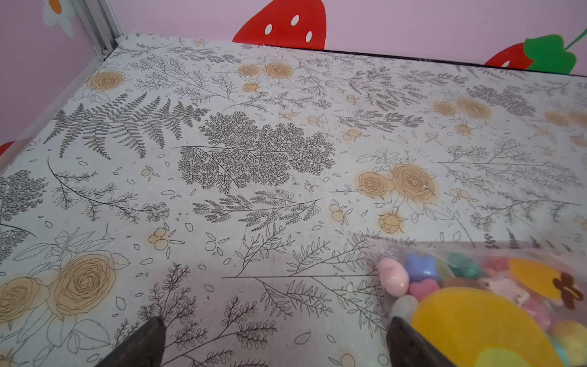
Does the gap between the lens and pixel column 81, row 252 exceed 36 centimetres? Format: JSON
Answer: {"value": false}
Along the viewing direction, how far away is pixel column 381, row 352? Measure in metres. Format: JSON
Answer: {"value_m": 0.136}
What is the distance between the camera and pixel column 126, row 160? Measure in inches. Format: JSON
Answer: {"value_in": 8.0}
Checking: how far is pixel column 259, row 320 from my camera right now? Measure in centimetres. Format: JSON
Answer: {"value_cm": 14.0}
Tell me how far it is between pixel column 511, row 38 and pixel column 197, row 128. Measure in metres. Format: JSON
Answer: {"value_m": 0.484}
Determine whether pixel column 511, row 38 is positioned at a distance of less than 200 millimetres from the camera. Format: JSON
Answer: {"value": false}
